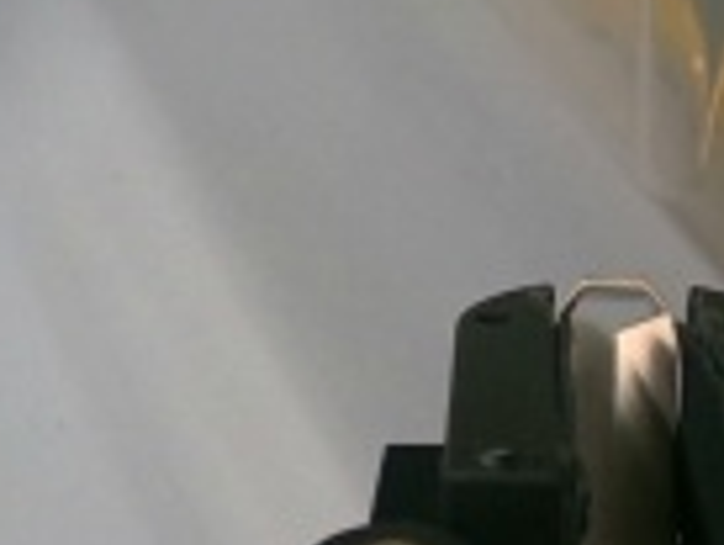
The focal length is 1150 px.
How do the spot seen at x=615, y=457 and the spot at pixel x=652, y=29 compare, which is closer to the camera?

The spot seen at x=615, y=457 is nearer.

Can you tell how far the spot at pixel x=55, y=494 is from the camera, in centimeters?

Roughly 27.8 cm.

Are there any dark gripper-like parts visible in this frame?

Yes, dark finger-like parts show at the lower right.

what depth is the spot at pixel x=13, y=436 at
Measure in centimeters.

Somewhere near 28.8 cm.

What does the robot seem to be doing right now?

It's hard to tell for sure, but it may be holding or lining up with a pale piece between its dark fingers.

Work out how far the spot at pixel x=451, y=277 is from the camera's viewpoint. Measure in centimeters.

Depth: 29.2 cm.

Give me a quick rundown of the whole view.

Most of the frame is a plain, pale grey surface with soft diagonal bands of light and shadow. Dark finger-like parts sit at the lower right with a pale piece and a thin angular outline between them. Something blurry with yellowish and clear areas is at the upper right.

